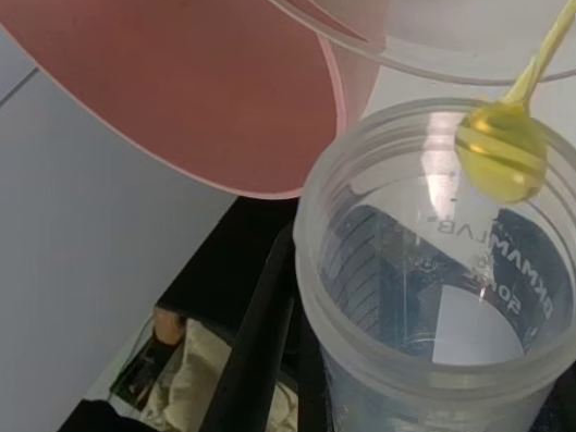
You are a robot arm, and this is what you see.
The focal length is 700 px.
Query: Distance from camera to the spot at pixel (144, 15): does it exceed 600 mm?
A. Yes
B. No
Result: B. No
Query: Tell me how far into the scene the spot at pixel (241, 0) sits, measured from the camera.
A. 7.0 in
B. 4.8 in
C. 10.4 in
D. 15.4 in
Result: C. 10.4 in
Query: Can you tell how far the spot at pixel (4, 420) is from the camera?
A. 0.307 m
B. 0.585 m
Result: B. 0.585 m
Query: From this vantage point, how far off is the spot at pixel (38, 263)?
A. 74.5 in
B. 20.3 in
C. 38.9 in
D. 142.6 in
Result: B. 20.3 in
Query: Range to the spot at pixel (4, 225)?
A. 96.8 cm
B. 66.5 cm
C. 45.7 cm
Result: C. 45.7 cm
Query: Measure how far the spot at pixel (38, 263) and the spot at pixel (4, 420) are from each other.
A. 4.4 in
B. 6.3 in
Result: B. 6.3 in
